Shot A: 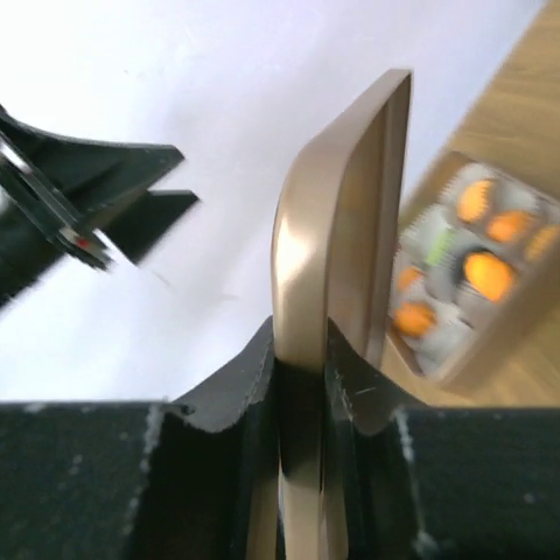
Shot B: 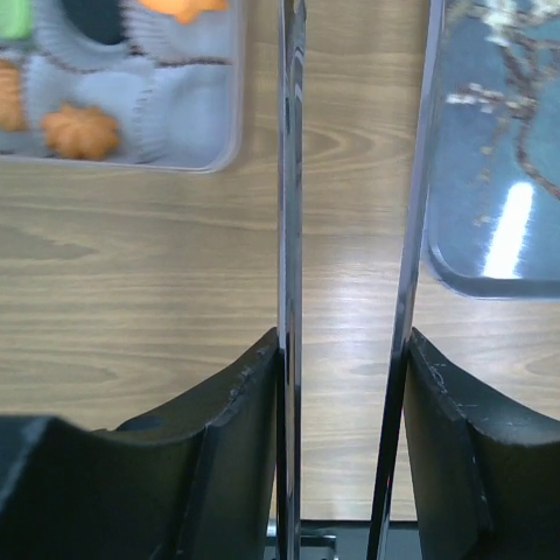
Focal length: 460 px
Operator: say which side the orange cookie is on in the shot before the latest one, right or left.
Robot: right
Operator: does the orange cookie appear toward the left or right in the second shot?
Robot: left
